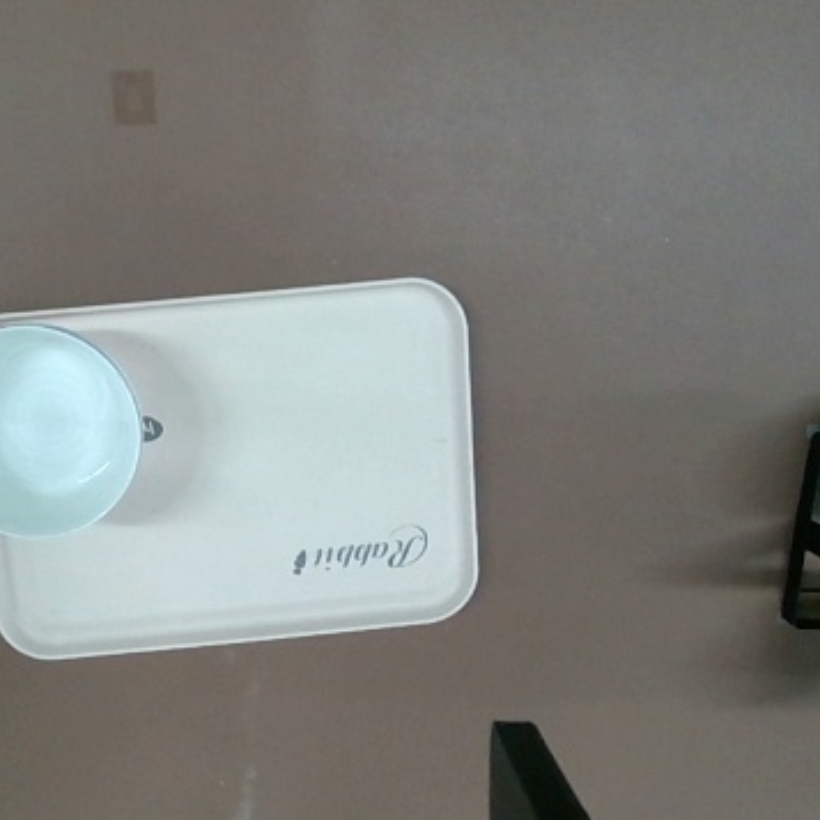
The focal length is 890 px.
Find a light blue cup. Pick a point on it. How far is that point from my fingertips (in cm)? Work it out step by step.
Where the fingertips would meet: pixel (231, 741), depth ≈ 16.4 cm
Light blue cup: pixel (33, 419), depth ≈ 52.6 cm
Ahead = object depth − fingertip depth = 52.6 − 16.4 = 36.2 cm
Right of the fingertips ≈ -14.0 cm
Down from the fingertips ≈ -5.4 cm
Straight-line distance = √(ahead² + right² + down²) = √(36.2² + (-14.0)² + (-5.4)²) = 39.2 cm
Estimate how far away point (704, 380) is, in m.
0.554
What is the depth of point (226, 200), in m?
0.520
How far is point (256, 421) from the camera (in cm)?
54.7
